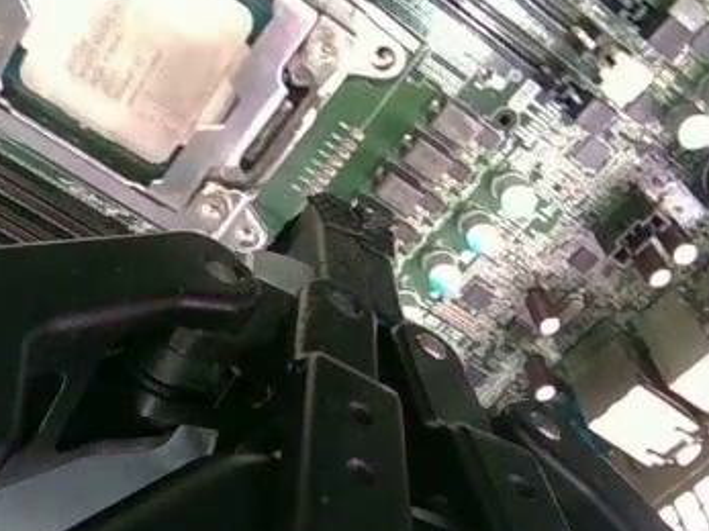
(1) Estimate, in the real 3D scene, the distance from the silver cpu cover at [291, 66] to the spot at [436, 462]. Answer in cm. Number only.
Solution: 10.6
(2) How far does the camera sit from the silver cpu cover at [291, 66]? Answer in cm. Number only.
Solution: 18.0
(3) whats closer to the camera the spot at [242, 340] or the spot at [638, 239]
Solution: spot at [242, 340]
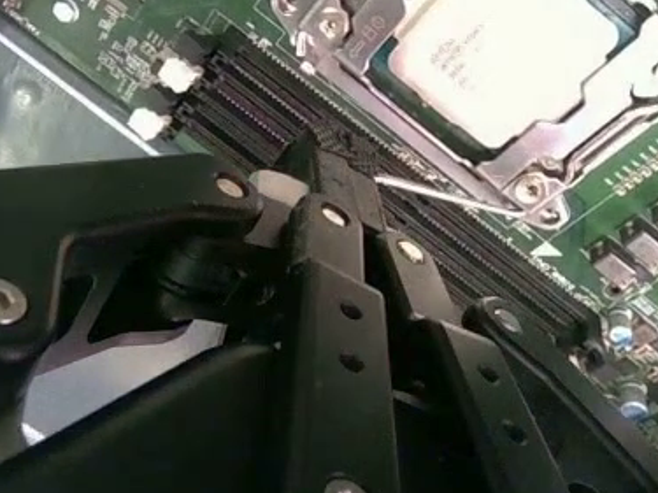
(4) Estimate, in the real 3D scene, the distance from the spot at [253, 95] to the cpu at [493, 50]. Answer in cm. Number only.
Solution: 6.8
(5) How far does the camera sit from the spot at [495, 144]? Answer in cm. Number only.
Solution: 18.4
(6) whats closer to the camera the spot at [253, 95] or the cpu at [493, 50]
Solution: cpu at [493, 50]
